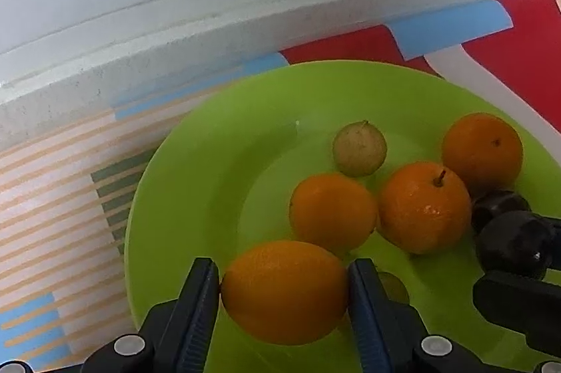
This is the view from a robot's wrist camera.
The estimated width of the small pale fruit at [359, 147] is 2.5cm.
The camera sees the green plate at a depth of 18.1cm.
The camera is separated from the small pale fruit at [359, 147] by 18.2cm.
